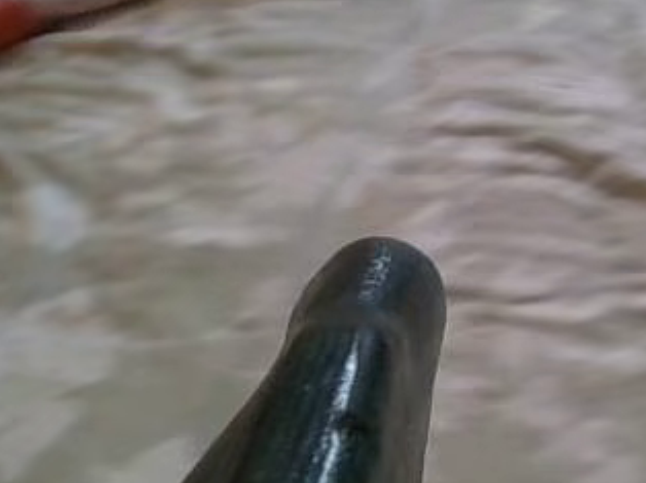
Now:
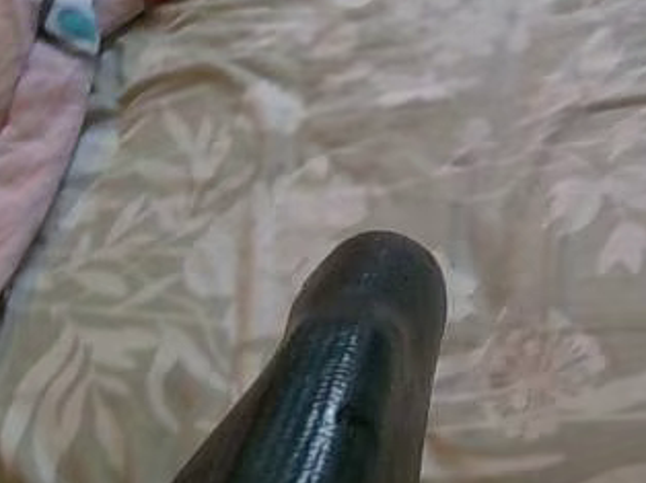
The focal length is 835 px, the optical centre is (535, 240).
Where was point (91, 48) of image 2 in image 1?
out of view
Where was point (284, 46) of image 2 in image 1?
[88, 147]
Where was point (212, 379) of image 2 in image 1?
out of view
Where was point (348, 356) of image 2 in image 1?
on the gripper
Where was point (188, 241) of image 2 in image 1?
out of view
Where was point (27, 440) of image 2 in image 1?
out of view
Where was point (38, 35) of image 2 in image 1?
out of view
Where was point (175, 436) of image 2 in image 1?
out of view
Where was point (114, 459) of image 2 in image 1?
out of view
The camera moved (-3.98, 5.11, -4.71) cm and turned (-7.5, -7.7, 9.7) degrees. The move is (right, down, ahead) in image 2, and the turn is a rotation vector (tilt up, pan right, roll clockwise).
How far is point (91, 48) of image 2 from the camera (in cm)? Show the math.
Match in image 1: out of view, so can't triangulate
Depth ≈ 59.8 cm
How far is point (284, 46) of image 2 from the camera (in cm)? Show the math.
Match in image 1: (88, 147)
Lens distortion: small
With the camera's turn undone = (88, 147) rotated by (7.5, 7.7, -9.7) degrees = (199, 109)
Shift in x = 199 - 284 = -85 px
Pixels from centre = 199 - 535 = -336 px
Depth = (focal length · move right - pixels from centre · move ahead) / shift = (835 · (-3.98) - (-336) · (-4.71)) / (-85) = (-3323.3 - 1582.56) / (-85) = -4905.86 / (-85) = 57.7 cm
